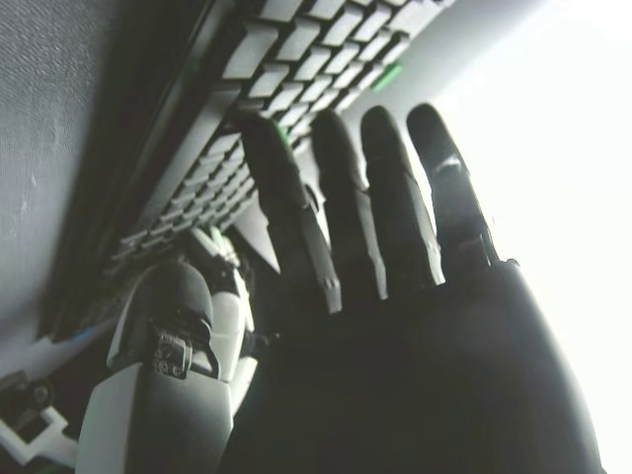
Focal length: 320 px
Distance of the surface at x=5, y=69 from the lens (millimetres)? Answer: 71 mm or so.
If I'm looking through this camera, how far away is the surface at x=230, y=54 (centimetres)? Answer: Its depth is about 9.5 cm.
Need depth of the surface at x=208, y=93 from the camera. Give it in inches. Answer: Roughly 4.1 in from the viewpoint.
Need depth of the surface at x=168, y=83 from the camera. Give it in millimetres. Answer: I'd say 97 mm.
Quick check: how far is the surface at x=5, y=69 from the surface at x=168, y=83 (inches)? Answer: Best guess: 1.5 in.
